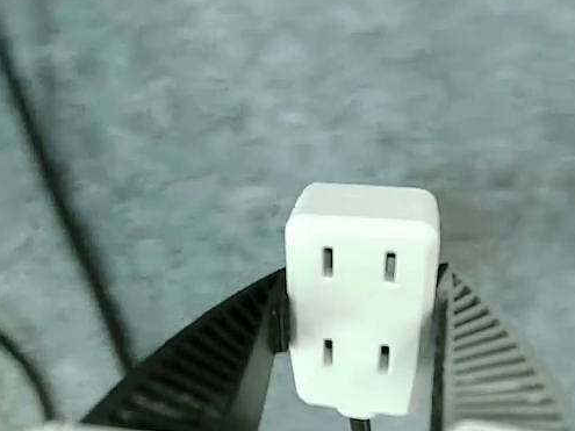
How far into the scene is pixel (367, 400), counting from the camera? Pixel (367, 400) sits about 12 cm away.
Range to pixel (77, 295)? The depth is 17 cm.
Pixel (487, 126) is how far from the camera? Estimated at 13 cm.
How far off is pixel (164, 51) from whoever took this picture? Looks like 13 cm.
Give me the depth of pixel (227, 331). The depth is 10 cm.
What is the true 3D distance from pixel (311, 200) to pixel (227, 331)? About 3 cm apart.
